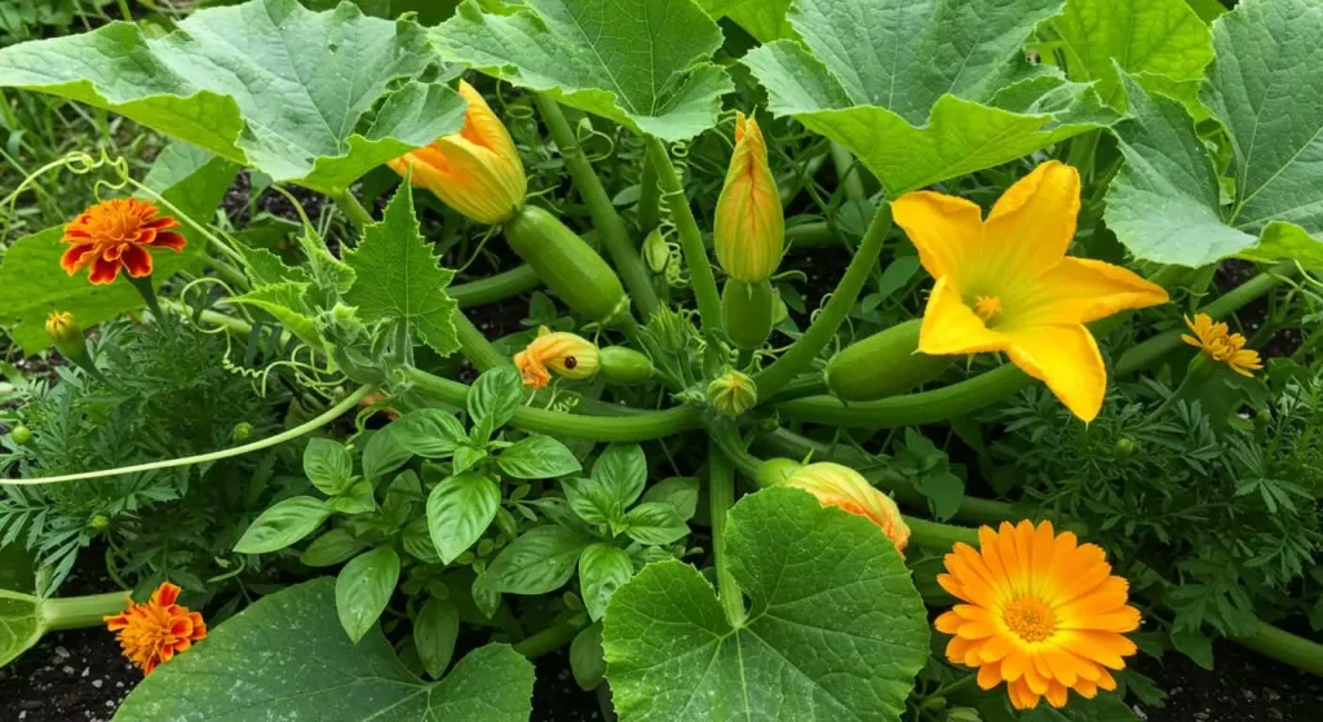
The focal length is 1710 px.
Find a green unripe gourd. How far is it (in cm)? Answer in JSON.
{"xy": [884, 366], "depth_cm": 73.7}
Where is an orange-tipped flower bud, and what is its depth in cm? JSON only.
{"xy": [750, 211], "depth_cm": 71.0}
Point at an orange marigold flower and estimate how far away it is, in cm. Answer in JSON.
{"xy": [1036, 614], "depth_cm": 69.9}
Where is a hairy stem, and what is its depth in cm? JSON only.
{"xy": [600, 209], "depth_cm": 86.2}
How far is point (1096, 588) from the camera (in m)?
0.697
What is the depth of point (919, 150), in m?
0.661
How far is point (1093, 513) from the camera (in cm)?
78.8
